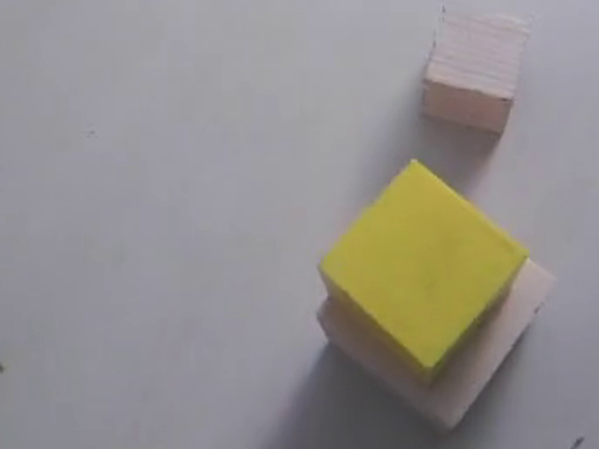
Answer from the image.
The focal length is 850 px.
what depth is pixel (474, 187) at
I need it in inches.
around 19.2 inches
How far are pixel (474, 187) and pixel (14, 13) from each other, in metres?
around 0.313 metres
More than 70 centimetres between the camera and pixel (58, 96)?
no
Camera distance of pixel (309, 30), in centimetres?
around 52.6 centimetres
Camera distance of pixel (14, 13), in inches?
around 21.7 inches
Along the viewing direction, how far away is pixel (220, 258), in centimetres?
around 49.4 centimetres
